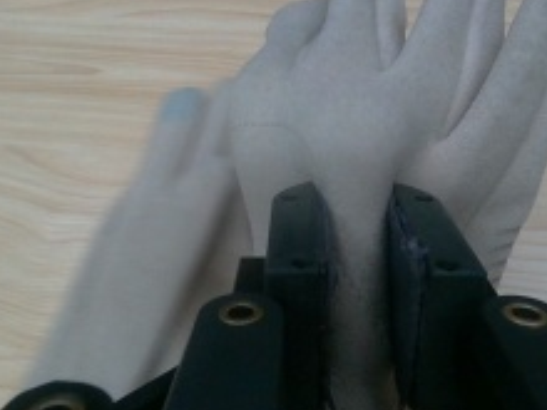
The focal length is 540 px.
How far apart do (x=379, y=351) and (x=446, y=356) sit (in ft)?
0.062

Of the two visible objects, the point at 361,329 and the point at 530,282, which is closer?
the point at 361,329

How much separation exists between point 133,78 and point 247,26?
0.070 m

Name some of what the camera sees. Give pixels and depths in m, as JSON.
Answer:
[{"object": "beige glove", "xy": [418, 95], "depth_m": 0.130}]

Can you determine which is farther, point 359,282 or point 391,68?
point 391,68

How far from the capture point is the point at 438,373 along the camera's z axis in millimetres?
77

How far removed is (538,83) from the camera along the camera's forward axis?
132mm

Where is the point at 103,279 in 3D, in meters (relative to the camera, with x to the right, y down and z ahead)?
(-0.068, 0.030, 0.219)

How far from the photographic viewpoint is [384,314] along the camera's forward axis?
0.315ft

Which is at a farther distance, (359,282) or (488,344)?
(359,282)

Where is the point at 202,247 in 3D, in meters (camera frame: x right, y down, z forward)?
(-0.026, 0.016, 0.201)

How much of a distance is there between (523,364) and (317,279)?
0.092ft

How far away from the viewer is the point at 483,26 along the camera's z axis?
14.5 cm

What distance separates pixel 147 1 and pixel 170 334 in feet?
0.722

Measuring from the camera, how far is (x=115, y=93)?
29.0 centimetres

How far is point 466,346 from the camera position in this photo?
7.2cm

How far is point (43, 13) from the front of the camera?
34.1 cm

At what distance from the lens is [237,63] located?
0.288 metres
